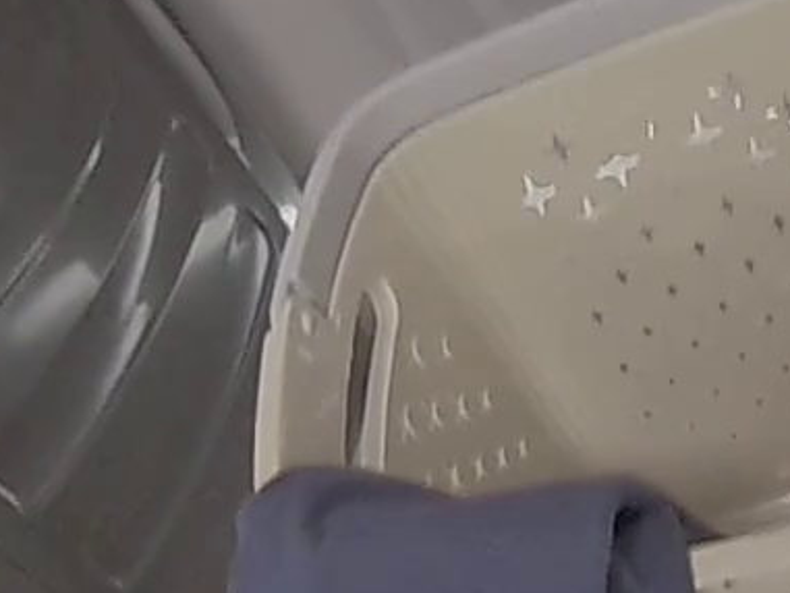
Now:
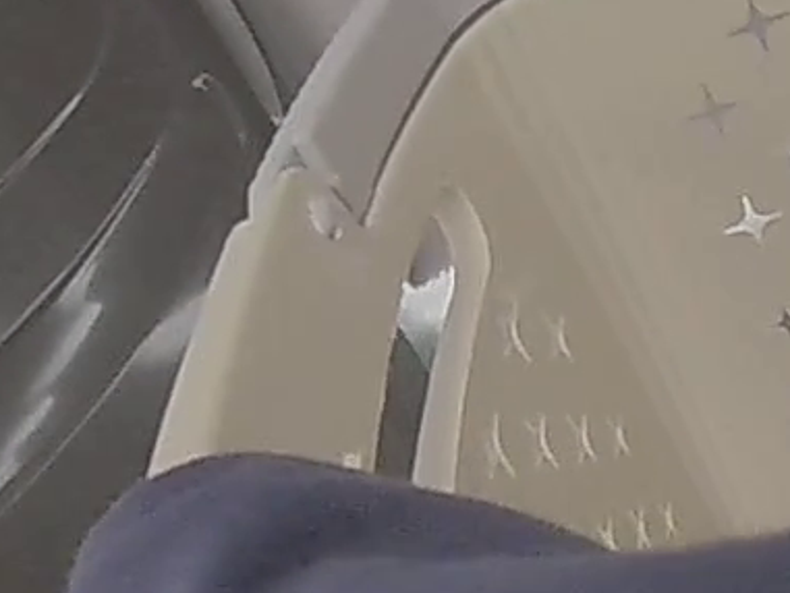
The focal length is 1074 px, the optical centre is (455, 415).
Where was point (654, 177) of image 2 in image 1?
[504, 239]
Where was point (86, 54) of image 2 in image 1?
[97, 120]
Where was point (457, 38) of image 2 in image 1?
[376, 178]
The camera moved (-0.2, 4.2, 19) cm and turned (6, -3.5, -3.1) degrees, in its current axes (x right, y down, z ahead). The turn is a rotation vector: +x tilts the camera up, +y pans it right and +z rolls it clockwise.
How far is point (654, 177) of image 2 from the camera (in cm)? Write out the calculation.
Match in image 1: (504, 239)
Lens distortion: small
With the camera's turn undone = (504, 239) rotated by (-6, 3.5, 3.1) degrees = (575, 357)
Disparity in y = 357 - 177 = 180 px
Pixels from centre = 357 - 415 = -58 px
Depth = (focal length * move down - pixels from centre * move ahead) / disparity = (1074 * 4.2 - (-58) * 19) / 180 = (4510.8 - (-1102)) / 180 = 5612.8 / 180 = 31.2 cm
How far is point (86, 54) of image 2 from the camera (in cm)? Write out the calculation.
Match in image 1: (97, 120)
Lens distortion: too large to triangulate
Estimated depth: about 46.6 cm
